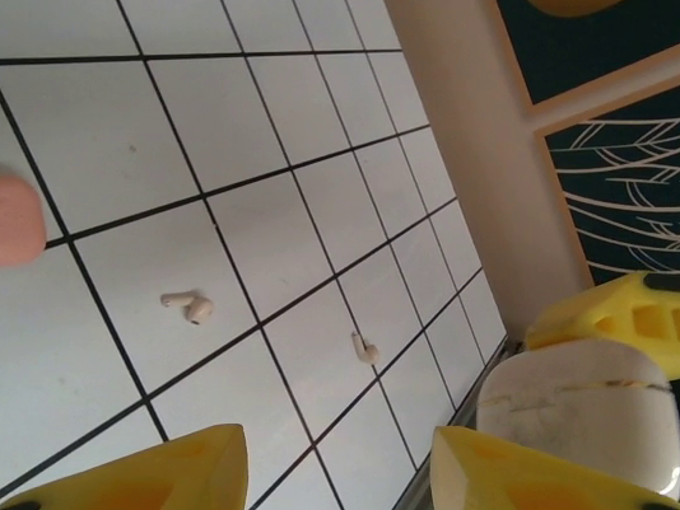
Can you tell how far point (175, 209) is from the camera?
0.330 m

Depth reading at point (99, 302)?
0.277 m

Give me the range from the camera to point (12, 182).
0.239 m

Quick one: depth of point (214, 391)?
0.320 m

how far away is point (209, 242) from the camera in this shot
0.345 m

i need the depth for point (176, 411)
0.297 m

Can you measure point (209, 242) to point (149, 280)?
0.054 m

